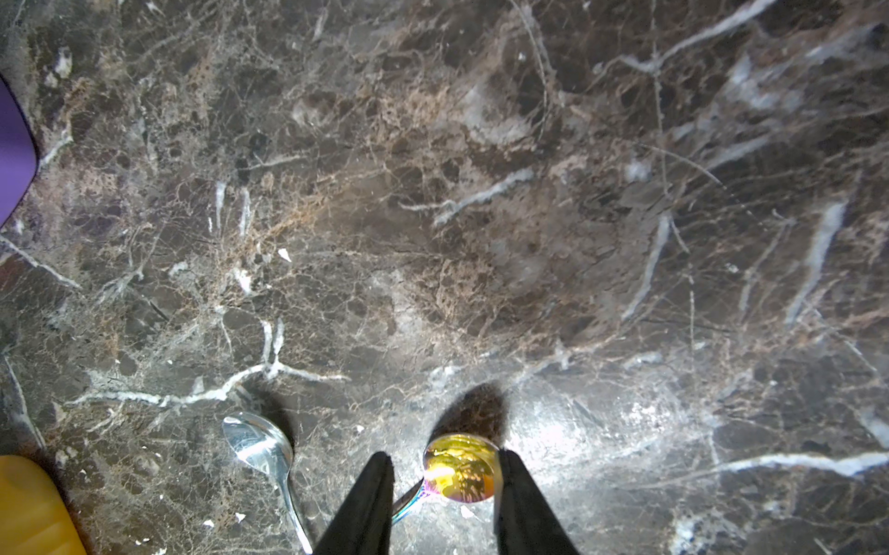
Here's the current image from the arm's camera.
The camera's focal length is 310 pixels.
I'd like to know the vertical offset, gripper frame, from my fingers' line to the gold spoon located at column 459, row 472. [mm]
down 48 mm
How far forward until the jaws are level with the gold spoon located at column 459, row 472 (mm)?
29 mm
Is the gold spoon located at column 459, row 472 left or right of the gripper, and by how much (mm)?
right 8 mm
